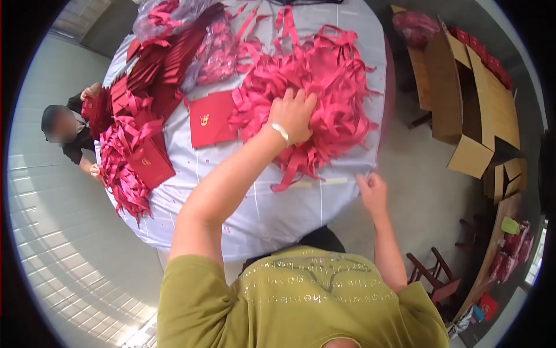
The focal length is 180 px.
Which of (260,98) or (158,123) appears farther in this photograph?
(158,123)

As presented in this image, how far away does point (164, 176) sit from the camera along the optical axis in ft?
1.550

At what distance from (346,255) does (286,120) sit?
26.7 cm

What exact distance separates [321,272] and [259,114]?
0.318 metres

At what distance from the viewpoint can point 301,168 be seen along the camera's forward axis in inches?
15.65

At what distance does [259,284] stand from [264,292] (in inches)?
0.62

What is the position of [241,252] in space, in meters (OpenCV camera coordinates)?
(-0.113, 0.214, 0.459)

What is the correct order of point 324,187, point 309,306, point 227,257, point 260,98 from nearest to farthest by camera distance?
point 309,306 < point 260,98 < point 324,187 < point 227,257

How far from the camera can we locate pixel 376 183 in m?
0.380

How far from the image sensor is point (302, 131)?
0.339m

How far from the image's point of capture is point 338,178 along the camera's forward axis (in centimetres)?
41.2

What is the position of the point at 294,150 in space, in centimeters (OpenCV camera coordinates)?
(2.8, -5.6, 39.1)

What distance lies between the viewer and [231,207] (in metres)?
0.278

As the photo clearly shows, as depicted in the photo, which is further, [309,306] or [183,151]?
[183,151]

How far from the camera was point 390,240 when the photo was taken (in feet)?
1.094

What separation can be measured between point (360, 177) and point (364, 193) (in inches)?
1.66

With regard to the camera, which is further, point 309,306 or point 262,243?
point 262,243

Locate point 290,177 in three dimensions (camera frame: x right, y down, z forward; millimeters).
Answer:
(17, 4, 393)

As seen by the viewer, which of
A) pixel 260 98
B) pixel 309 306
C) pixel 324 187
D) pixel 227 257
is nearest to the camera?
pixel 309 306

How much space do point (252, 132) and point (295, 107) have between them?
0.108 meters

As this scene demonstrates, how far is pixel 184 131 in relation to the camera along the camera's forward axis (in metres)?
0.446

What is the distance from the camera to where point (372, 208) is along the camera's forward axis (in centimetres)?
37.0

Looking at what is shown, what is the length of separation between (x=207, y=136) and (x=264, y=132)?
210 mm
